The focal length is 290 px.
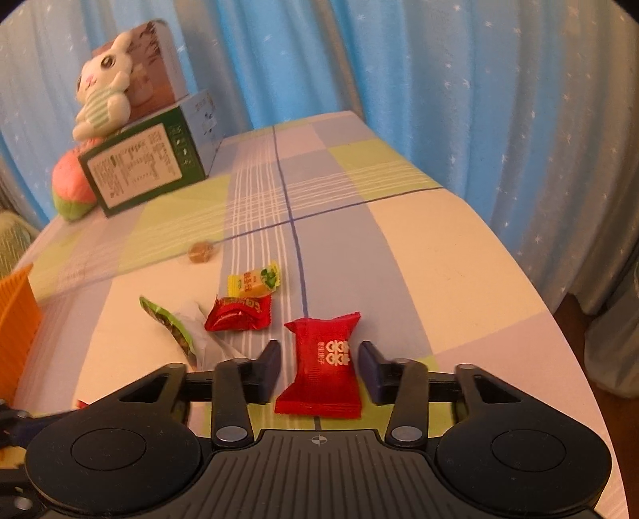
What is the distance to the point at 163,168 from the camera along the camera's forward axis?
1.302 feet

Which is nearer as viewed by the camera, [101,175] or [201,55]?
[101,175]

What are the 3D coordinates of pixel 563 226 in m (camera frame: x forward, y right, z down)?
(0.701, 0.774, -0.158)

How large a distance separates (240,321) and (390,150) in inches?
12.45

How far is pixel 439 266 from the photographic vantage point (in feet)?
0.73

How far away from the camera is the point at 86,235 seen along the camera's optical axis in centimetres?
39.8

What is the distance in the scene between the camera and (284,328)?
209 millimetres

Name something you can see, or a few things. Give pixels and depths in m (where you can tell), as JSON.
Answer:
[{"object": "orange basket", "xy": [15, 319]}, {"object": "red sachet", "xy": [239, 313], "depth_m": 0.205}, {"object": "yellow-green candy", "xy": [253, 281], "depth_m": 0.231}, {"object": "red snack packet", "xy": [321, 371], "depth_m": 0.159}]

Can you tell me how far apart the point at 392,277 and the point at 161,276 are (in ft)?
0.74

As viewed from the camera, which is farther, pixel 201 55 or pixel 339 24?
pixel 201 55

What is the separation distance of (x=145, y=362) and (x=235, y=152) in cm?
40.9

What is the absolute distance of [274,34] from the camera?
53.2 cm

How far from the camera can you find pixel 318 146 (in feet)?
1.42

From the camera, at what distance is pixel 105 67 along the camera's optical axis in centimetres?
29.7

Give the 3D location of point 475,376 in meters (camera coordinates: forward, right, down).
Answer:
(0.079, 0.048, 0.030)

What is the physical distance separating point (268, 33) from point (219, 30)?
0.13 meters

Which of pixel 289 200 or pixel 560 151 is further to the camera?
pixel 560 151

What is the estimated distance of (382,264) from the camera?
0.23 meters
